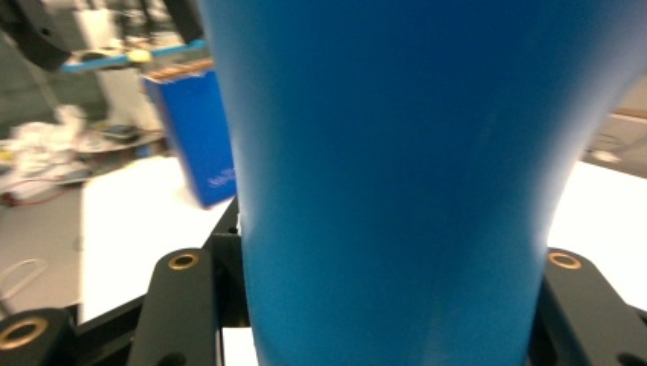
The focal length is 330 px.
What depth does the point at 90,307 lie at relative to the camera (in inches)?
12.12

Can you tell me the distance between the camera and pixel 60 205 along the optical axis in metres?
2.206

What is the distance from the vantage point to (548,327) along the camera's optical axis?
0.205 feet

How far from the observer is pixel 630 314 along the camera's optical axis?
0.060 metres

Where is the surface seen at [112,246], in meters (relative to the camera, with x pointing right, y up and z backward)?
(-0.247, -0.074, -0.387)

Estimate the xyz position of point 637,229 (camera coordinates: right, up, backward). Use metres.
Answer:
(0.288, -0.042, -0.301)

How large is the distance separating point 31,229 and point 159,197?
2095 millimetres

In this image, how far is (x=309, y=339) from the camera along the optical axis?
6.0 centimetres

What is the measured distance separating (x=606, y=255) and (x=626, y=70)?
0.322 meters

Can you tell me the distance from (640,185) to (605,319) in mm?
421

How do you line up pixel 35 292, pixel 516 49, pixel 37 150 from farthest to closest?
pixel 37 150
pixel 35 292
pixel 516 49

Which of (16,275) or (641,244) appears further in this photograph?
(16,275)

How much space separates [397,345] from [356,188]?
30 mm

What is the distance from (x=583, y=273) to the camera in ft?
0.231

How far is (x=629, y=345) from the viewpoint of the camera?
0.175ft

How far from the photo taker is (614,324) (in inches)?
2.27

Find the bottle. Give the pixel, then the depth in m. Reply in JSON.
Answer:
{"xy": [397, 174], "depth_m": 0.043}

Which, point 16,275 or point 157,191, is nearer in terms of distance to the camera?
point 157,191
